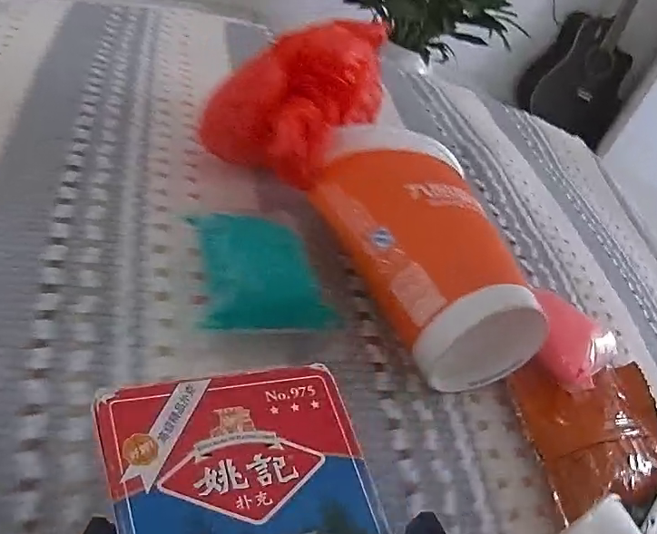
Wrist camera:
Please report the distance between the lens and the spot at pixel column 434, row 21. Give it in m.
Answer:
1.339 m
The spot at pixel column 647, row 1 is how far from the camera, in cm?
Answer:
165.0 cm
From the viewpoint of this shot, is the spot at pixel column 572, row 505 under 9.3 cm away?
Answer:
Nope
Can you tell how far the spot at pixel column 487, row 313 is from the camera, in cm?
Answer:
18.8 cm
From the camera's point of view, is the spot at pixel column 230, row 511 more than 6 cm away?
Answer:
Yep
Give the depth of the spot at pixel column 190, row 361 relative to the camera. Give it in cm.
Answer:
17.3 cm
